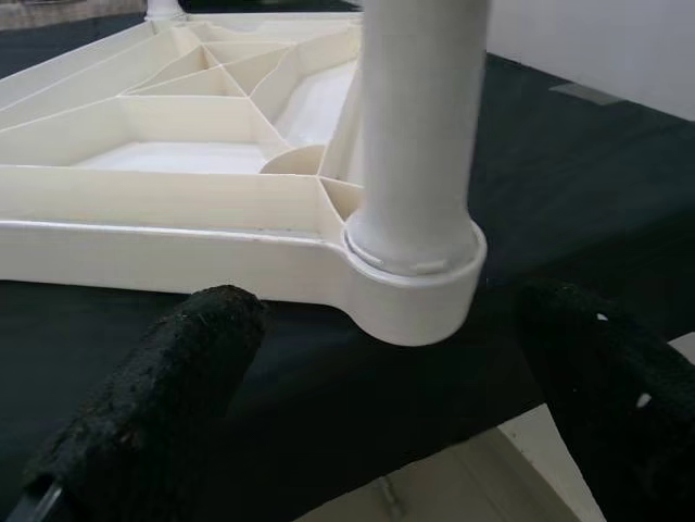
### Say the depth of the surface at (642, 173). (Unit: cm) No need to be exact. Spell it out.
thirty-one centimetres

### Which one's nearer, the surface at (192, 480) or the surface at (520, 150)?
the surface at (192, 480)

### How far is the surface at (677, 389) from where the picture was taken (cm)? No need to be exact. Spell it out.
six centimetres

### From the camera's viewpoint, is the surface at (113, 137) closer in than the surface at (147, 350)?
no

